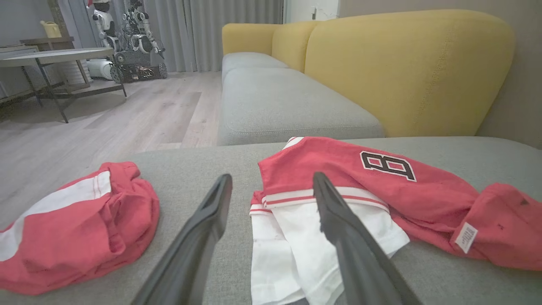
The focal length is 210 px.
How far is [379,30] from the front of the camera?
782mm

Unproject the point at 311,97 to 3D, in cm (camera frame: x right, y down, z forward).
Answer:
(15.6, -25.1, 81.0)

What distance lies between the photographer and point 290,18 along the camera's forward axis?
2.790 m

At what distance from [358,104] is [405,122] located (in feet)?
0.866

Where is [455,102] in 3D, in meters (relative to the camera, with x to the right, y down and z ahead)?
(0.571, -0.183, 0.618)

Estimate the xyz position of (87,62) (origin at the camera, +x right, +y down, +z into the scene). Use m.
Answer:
(-2.463, -1.321, 2.646)

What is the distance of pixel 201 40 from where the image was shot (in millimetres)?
3203

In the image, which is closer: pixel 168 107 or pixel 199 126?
pixel 199 126

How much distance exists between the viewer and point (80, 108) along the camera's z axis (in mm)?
1760

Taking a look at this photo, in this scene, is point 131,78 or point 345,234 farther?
point 131,78

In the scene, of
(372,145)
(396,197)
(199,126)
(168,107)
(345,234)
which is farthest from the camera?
(168,107)

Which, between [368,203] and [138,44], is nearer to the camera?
[368,203]

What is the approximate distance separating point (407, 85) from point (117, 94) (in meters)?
2.588

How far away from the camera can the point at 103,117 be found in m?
1.588

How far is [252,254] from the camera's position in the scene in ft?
0.754

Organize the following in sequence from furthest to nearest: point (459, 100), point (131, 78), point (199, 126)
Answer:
point (131, 78) → point (199, 126) → point (459, 100)

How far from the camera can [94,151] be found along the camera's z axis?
1146 mm

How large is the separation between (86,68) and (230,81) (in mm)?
2633

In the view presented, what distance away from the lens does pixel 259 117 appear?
66.5 cm

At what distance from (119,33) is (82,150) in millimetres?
2570

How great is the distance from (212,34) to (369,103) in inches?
126.84

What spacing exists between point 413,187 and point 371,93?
0.682m

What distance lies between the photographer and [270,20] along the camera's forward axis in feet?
10.567
